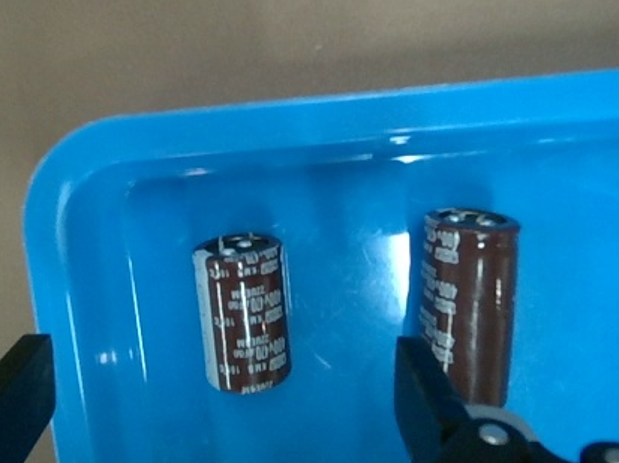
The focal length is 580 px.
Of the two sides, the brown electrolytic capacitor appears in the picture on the right.
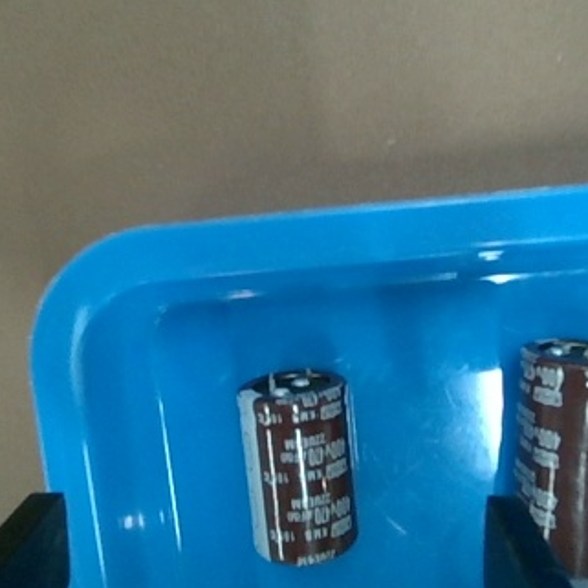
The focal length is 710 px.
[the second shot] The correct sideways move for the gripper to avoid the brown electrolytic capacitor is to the left.
